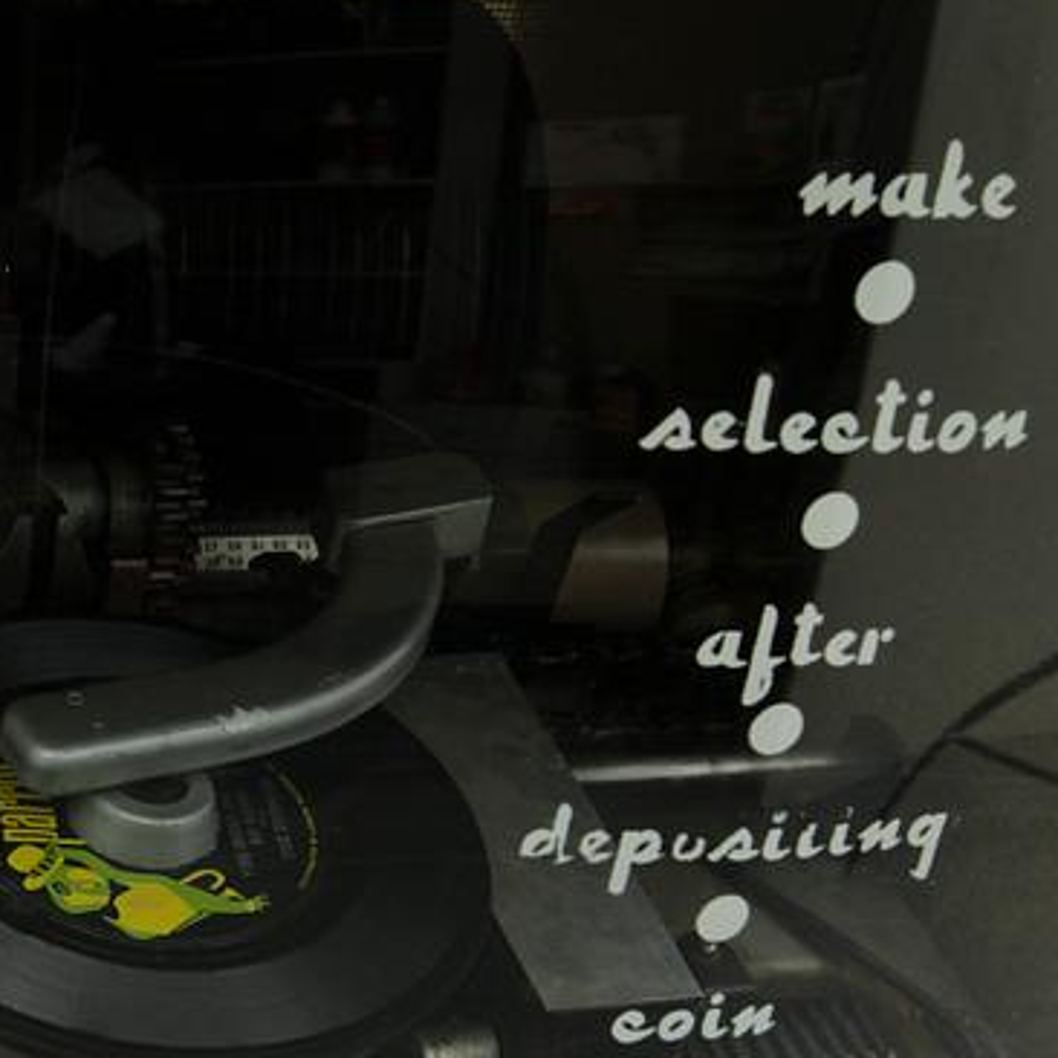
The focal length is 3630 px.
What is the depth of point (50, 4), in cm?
87.8
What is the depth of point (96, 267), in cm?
89.1
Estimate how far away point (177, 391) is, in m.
0.92
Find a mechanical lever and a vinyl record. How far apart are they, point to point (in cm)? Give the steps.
Mechanical lever: pixel (287, 672), depth ≈ 87.3 cm
Vinyl record: pixel (111, 935), depth ≈ 88.1 cm
Difference in the image plane ≈ 7.6 cm
Depth difference = 88.1 - 87.3 = 0.8 cm
Straight-line distance = √(difference in the image plane² + depth difference²) = √(7.6² + 0.8²) = 7.6 cm
